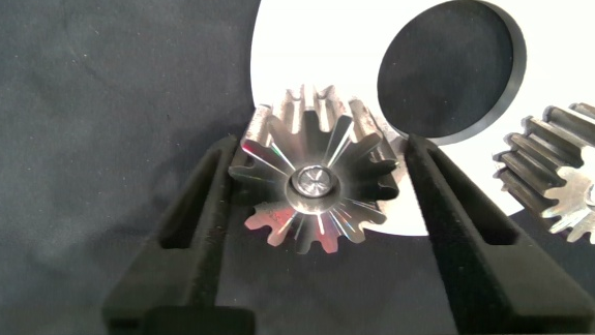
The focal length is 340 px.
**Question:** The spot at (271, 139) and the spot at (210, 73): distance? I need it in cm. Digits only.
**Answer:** 4.2

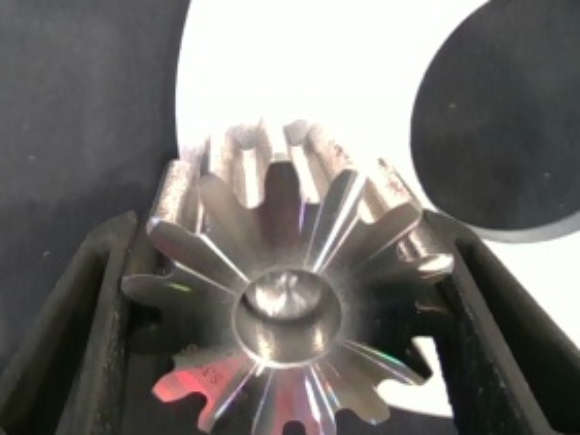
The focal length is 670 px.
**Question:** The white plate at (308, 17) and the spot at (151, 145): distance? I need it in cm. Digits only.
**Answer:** 3.9

